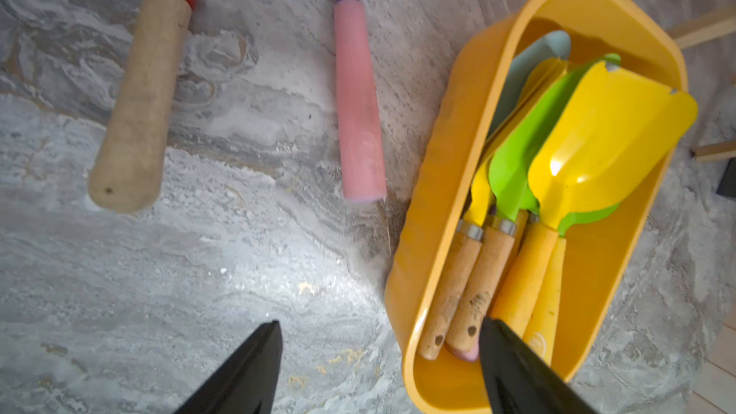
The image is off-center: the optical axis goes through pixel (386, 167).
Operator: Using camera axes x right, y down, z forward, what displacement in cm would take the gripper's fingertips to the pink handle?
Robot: (-0.9, -4.4, 5.1)
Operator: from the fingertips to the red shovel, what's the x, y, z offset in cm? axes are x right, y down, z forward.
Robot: (-10.1, -4.8, 1.2)
